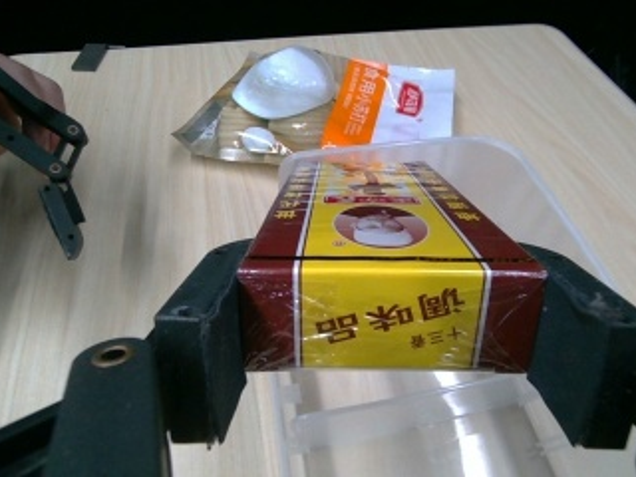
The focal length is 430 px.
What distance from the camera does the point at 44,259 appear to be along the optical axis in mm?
286

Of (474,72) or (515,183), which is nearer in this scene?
(515,183)

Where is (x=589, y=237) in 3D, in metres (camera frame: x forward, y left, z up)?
(0.305, -0.199, 0.001)

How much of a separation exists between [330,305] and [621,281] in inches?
11.42

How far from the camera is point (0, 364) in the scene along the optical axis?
0.243 metres

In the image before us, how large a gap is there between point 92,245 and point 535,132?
36.9 cm

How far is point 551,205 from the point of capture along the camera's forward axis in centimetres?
20.1

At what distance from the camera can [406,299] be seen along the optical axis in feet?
0.252

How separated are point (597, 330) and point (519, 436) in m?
0.189

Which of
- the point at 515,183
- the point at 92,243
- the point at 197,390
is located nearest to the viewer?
the point at 197,390

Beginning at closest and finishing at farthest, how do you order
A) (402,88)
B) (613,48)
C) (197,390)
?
(197,390), (402,88), (613,48)

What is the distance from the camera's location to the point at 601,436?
68 millimetres

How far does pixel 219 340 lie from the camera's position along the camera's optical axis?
7.0cm

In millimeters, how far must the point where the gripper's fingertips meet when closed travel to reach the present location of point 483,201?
156

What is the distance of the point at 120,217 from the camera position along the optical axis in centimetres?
30.8

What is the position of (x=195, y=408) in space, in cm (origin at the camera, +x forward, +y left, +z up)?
(6.9, 1.9, -2.7)

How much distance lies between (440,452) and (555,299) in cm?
17.3

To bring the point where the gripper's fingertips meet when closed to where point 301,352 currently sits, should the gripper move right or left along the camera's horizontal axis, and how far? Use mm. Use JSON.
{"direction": "left", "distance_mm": 18}

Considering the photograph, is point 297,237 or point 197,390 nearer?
point 197,390

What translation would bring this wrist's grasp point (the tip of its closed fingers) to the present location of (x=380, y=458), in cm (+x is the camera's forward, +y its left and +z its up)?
(10.2, -1.7, -10.4)

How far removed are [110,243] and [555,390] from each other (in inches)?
11.23

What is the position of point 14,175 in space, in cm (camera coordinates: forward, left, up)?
(33.0, 22.5, 4.6)

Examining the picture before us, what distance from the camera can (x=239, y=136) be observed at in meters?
0.333

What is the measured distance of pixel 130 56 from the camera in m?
0.434

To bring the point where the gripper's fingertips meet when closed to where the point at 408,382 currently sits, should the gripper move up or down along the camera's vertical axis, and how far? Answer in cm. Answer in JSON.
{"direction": "down", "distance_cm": 7.3}

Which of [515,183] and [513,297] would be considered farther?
[515,183]
